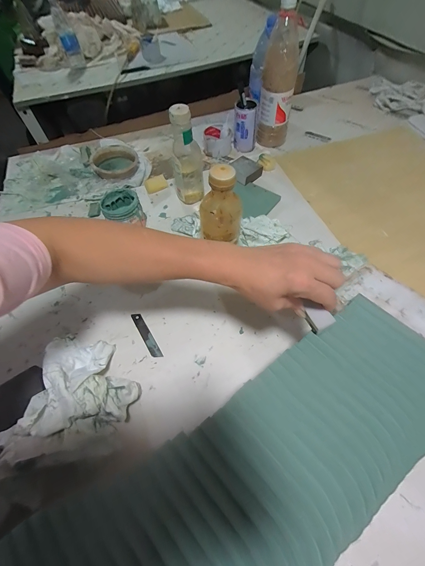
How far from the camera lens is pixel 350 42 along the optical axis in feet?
3.718

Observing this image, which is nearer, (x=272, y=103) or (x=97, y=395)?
(x=97, y=395)

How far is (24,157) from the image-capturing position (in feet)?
2.526

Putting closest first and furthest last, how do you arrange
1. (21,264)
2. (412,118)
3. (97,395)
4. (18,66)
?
(21,264)
(97,395)
(412,118)
(18,66)

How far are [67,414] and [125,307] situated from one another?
0.207m

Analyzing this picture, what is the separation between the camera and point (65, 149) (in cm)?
80.2

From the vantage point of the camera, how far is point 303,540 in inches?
9.27

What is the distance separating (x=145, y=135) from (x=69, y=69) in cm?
54.9

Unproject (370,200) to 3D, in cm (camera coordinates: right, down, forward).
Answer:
(37.9, -19.9, 61.5)

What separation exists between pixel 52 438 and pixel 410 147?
1027 millimetres

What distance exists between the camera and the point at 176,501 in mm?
249

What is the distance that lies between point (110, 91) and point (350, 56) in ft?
3.509

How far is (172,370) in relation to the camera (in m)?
0.429

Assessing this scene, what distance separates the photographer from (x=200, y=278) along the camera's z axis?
0.960 feet

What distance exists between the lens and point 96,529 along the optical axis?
0.237 metres

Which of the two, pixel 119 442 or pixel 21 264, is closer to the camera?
pixel 21 264

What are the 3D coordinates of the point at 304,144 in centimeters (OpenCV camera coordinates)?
(28.4, -42.5, 78.5)

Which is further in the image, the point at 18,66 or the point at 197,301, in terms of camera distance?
the point at 18,66

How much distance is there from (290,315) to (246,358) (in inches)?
4.57

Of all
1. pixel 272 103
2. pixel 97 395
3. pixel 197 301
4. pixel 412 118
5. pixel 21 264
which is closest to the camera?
pixel 21 264

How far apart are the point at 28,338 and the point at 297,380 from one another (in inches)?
18.25

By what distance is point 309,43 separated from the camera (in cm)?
121.8

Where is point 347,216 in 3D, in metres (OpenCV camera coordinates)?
(0.318, -0.157, 0.600)
